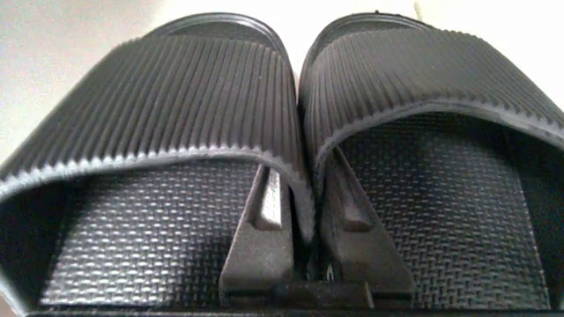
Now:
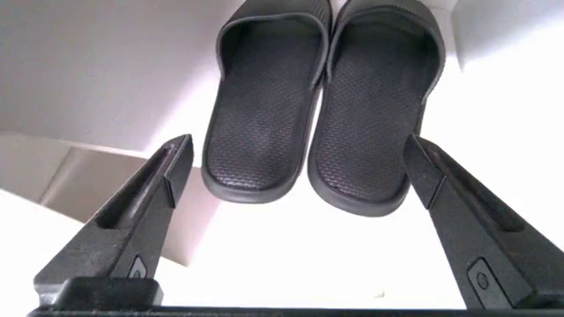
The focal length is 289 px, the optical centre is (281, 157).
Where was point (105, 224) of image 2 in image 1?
on the gripper
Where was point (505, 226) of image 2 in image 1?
on the gripper
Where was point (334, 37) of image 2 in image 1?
moved
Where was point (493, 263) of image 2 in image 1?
on the gripper
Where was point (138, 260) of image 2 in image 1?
on the gripper
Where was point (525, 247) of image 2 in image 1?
on the gripper
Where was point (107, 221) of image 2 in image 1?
on the gripper
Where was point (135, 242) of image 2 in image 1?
on the gripper
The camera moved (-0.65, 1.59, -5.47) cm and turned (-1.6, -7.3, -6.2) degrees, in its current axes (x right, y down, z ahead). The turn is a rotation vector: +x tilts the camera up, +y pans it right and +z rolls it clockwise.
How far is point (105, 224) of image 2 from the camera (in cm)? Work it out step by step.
Match in image 1: it moves with the camera, so can't triangulate
Estimated depth ≈ 7.7 cm
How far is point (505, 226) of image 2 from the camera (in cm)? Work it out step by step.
Match in image 1: it moves with the camera, so can't triangulate
Estimated depth ≈ 7.8 cm
